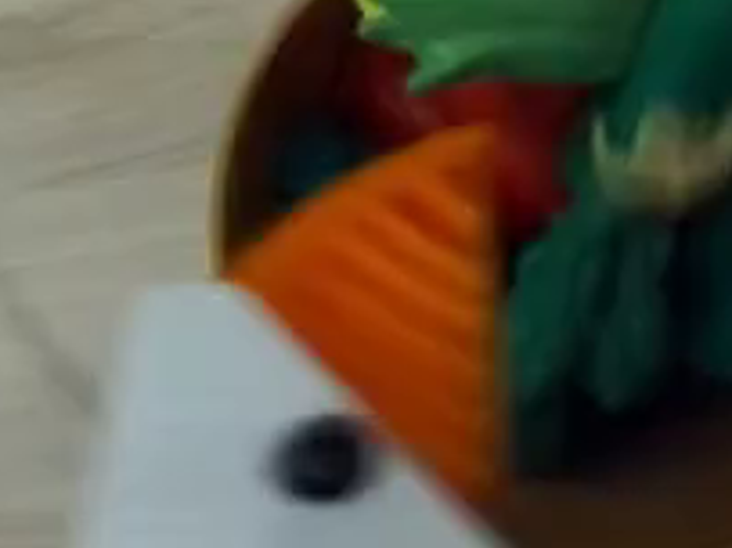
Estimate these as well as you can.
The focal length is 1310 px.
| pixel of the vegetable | (690,225) |
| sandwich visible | no |
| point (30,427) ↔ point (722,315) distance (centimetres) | 19 |
